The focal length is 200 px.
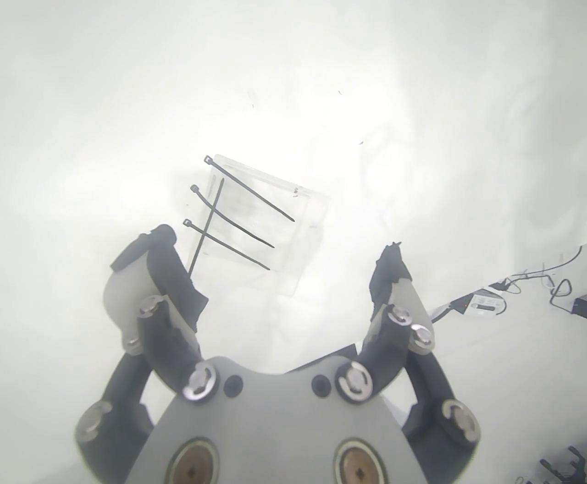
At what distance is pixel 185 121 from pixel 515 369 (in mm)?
2350

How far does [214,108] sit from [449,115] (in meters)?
0.23

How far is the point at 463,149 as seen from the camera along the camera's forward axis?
217mm

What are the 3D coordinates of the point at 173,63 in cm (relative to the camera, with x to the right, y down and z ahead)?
(-8.3, -13.4, 15.5)

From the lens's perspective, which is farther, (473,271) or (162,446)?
(473,271)

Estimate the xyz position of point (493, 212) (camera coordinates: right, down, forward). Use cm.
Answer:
(25.5, -3.4, 24.7)

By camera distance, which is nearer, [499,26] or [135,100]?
[135,100]

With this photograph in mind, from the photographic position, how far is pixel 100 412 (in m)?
0.06

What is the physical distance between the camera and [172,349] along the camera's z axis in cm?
7.0

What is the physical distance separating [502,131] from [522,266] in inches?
7.44

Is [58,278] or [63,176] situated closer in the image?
[63,176]

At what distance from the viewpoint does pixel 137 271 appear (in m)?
0.09

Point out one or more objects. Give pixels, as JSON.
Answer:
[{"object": "crossing tie", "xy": [200, 243]}, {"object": "clear plastic sheet", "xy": [301, 221]}]

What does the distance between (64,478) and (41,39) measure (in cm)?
43.8

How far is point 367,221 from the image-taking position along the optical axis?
0.22 metres

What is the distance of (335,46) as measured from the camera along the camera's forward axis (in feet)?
0.56

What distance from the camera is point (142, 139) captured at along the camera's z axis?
0.542 ft

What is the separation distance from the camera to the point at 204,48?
15.6 cm
